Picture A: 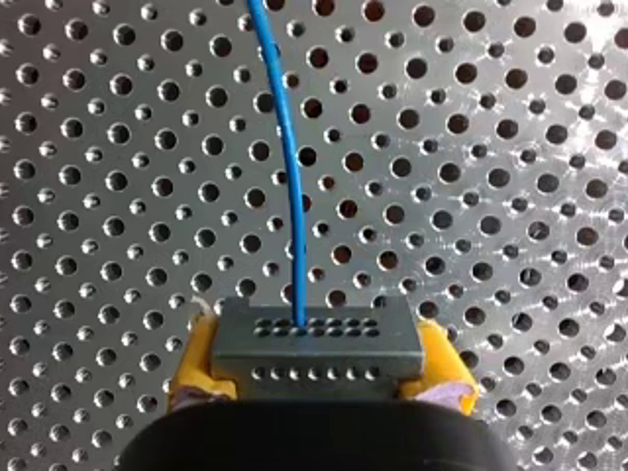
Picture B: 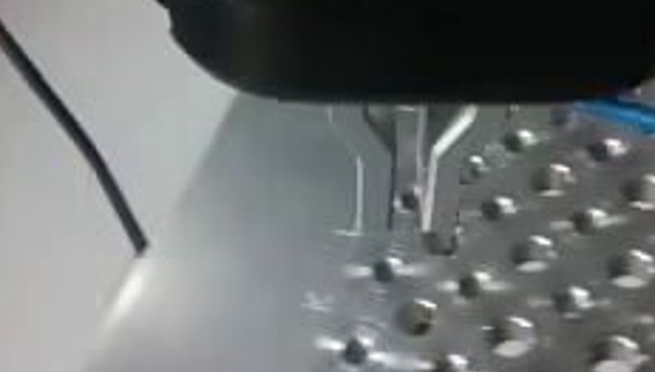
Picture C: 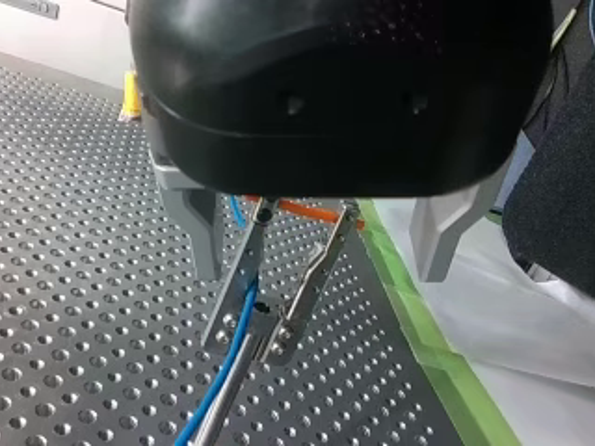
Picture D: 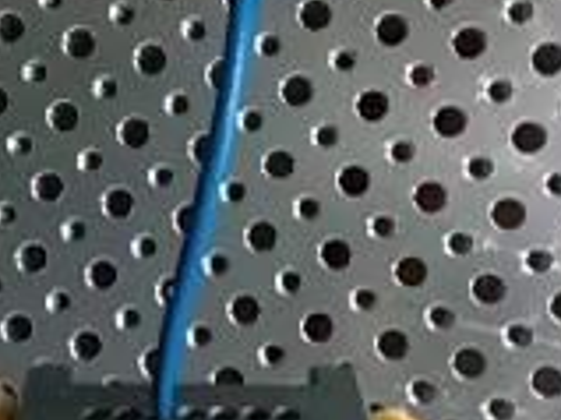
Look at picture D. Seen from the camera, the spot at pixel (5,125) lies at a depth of 28.7 centimeters.
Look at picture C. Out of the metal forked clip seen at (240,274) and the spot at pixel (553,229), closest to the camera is the metal forked clip seen at (240,274).
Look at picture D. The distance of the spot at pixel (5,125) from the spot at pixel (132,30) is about 4.3 centimeters.
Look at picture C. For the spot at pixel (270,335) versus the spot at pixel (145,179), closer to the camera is the spot at pixel (270,335).
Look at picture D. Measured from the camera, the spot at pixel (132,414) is 12.5 centimeters away.
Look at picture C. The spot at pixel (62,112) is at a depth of 61.2 centimeters.
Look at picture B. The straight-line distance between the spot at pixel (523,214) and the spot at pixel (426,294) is 2.9 centimeters.
